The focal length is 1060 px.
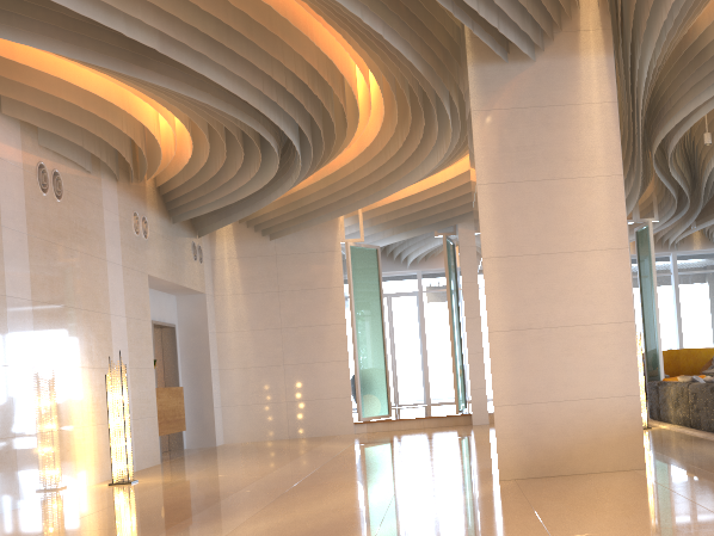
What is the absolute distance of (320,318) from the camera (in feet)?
62.0

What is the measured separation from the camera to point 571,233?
29.0 feet

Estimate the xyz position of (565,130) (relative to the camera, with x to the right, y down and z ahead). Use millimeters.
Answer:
(1762, -1166, 8934)

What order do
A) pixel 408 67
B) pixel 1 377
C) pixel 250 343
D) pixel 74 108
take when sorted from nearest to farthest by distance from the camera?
pixel 408 67 → pixel 1 377 → pixel 74 108 → pixel 250 343

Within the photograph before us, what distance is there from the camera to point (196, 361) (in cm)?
1841

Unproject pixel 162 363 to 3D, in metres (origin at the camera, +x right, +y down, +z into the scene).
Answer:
(-3.20, 1.61, 18.13)

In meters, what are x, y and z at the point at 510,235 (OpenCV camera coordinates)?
(1.29, -0.27, 8.88)

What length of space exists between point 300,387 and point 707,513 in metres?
13.3

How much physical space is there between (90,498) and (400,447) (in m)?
4.83

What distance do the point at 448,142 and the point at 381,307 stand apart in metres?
7.88

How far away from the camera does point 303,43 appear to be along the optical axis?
979cm

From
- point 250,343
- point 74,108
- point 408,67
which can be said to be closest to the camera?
point 408,67

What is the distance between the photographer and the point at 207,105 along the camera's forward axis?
1032 centimetres

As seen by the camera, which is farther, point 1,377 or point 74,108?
point 74,108

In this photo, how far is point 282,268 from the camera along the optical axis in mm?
19034

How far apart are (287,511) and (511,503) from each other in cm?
173

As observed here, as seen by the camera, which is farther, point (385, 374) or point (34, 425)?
point (385, 374)

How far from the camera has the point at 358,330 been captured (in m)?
19.0

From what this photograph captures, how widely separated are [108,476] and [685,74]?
7.85m

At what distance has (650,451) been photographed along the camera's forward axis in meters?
10.2

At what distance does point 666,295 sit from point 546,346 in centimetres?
1797

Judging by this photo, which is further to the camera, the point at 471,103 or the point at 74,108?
the point at 74,108

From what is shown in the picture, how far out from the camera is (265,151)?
45.0 feet
